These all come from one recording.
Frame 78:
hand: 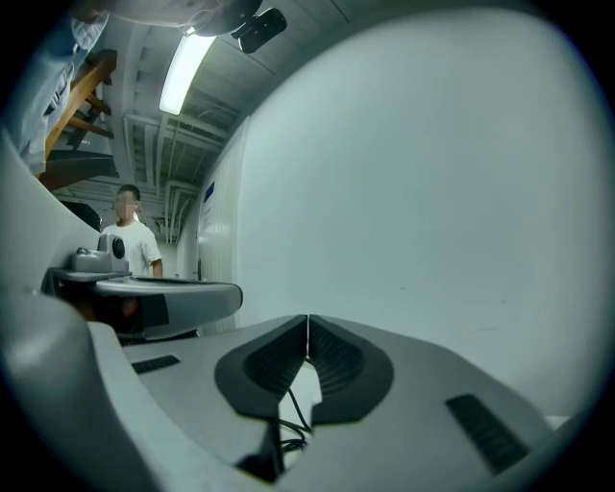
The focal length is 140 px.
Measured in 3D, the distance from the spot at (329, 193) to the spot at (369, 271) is 18.8 centimeters.
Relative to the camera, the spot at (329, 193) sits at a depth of 31.7 centimeters.
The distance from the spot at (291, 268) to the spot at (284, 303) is 10.5 centimeters.
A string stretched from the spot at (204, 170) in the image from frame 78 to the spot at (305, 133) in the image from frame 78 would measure 147.0 centimeters.
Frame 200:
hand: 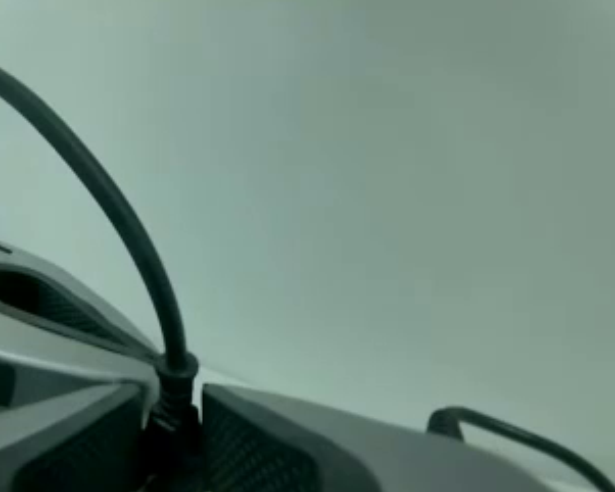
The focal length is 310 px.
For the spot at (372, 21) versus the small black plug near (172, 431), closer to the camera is the small black plug near (172, 431).
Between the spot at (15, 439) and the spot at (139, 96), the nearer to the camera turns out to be the spot at (15, 439).
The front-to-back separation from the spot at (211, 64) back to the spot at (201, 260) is 3.5 centimeters.
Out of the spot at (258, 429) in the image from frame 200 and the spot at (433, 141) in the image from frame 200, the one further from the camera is the spot at (433, 141) in the image from frame 200.
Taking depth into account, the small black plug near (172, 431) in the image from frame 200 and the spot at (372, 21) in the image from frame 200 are 20.3 centimeters apart.
